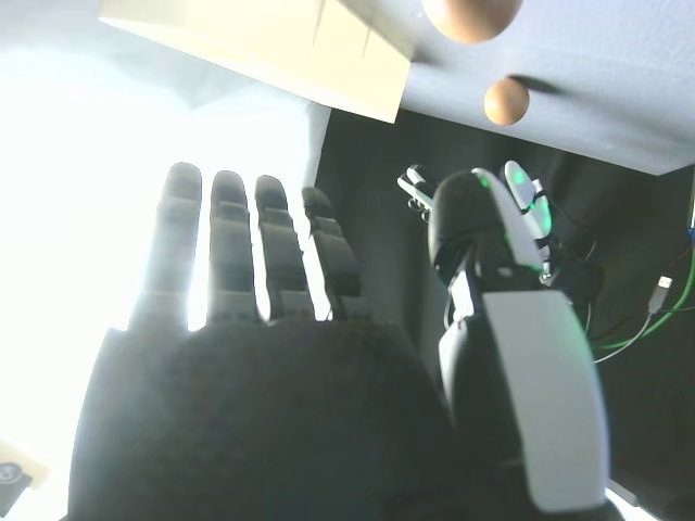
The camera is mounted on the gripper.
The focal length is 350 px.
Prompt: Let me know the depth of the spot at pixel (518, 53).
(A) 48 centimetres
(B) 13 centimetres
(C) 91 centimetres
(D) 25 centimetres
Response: D

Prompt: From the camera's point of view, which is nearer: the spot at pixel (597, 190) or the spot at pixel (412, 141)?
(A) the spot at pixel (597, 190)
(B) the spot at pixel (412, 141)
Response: A

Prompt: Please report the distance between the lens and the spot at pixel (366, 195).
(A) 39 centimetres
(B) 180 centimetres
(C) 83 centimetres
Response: C

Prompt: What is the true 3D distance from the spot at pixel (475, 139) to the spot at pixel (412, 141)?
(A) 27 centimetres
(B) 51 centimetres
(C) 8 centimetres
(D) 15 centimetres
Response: D

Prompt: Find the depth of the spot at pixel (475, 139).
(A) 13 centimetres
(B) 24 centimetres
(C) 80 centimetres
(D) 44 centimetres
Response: C

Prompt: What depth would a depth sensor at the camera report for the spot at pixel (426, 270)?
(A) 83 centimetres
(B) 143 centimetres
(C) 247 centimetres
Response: A

